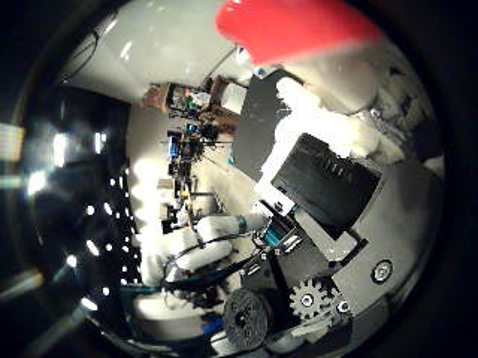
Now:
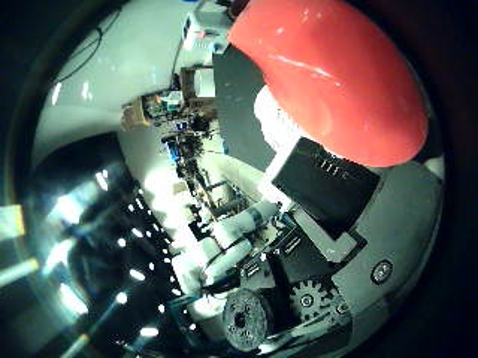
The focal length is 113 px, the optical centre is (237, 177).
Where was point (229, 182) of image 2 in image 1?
[215, 196]
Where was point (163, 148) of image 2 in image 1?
[166, 140]
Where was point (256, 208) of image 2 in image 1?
[243, 216]
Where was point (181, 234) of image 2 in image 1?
[149, 230]
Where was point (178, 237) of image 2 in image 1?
[144, 232]
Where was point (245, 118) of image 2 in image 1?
[262, 138]
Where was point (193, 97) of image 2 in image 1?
[217, 105]
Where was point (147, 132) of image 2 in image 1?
[158, 118]
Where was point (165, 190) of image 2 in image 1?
[150, 181]
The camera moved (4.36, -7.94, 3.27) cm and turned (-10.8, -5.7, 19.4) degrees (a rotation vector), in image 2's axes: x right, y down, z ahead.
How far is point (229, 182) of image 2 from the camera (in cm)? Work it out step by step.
In image 1: (215, 196)
Lens distortion: small
With the camera's turn undone = (215, 196) rotated by (10.8, 5.7, -19.4) degrees = (230, 179)
Disparity in y = 179 - 182 = -3 px, too small to triangulate
Depth ≈ 275.9 cm
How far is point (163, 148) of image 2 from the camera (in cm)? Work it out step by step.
In image 1: (166, 140)
Lens distortion: too large to triangulate
Depth ≈ 467.4 cm
